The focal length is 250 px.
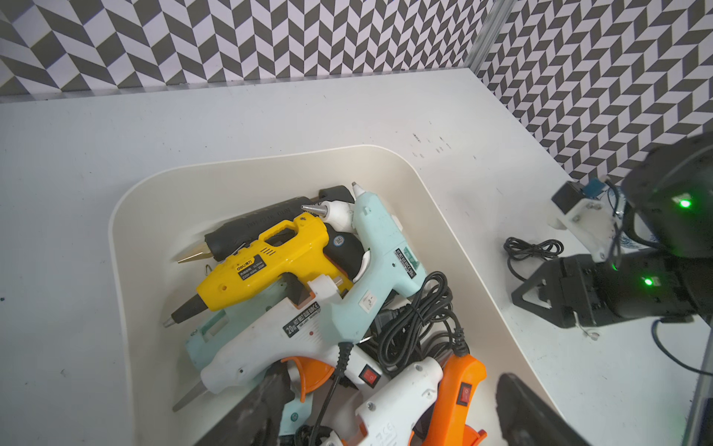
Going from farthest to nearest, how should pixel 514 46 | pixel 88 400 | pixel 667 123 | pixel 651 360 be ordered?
pixel 514 46 > pixel 667 123 > pixel 651 360 > pixel 88 400

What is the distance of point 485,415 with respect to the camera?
25.0cm

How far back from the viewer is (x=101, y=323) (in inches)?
7.78

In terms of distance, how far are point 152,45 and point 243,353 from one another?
0.376 meters

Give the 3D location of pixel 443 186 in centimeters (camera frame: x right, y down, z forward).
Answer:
(11.3, -7.5, 40.3)

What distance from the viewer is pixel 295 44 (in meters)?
0.400

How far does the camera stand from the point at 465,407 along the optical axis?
0.187m

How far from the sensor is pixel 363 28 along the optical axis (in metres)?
0.444

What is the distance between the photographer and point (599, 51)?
0.490 meters

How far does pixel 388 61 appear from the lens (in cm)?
52.5

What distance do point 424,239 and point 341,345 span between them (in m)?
0.149

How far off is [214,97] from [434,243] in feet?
1.168

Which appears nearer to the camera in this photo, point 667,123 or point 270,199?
point 270,199

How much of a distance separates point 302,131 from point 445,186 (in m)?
0.235

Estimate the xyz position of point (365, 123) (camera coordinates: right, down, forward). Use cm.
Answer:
(-1.2, -17.9, 42.5)

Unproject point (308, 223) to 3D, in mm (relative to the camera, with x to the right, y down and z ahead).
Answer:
(-58, -10, 224)

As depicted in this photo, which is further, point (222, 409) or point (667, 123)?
point (667, 123)

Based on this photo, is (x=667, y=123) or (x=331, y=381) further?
(x=667, y=123)

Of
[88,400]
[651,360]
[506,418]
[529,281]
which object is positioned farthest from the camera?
[651,360]

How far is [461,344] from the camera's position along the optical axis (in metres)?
0.198

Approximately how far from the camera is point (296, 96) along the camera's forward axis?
1.316 feet

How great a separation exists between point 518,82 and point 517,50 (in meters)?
0.066

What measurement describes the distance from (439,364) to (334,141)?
1.032ft
